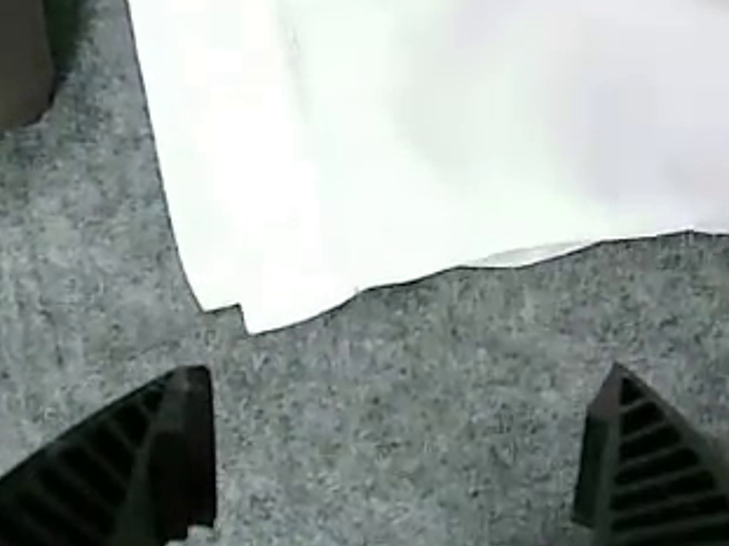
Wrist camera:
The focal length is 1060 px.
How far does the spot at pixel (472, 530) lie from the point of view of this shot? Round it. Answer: 22cm
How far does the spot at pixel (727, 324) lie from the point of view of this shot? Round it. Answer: 21cm
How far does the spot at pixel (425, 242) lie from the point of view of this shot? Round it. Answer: 19cm
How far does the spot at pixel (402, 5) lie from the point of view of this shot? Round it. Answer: 18cm
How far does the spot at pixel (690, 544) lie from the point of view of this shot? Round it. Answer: 10cm
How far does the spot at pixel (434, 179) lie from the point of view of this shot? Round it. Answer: 19cm
